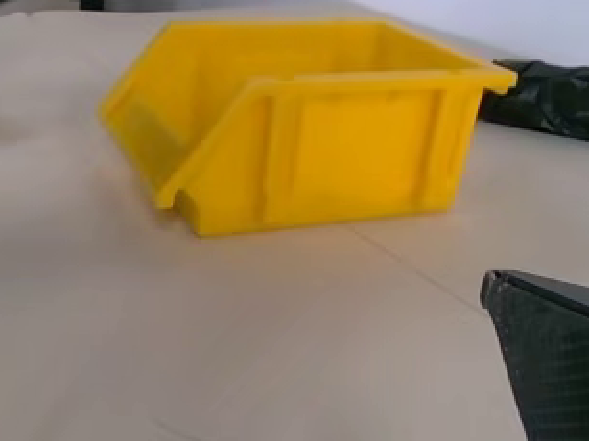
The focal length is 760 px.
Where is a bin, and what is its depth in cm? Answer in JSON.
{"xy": [254, 127], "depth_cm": 33.2}
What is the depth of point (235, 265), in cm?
34.5
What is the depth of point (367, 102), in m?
0.346
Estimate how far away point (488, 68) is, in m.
0.370
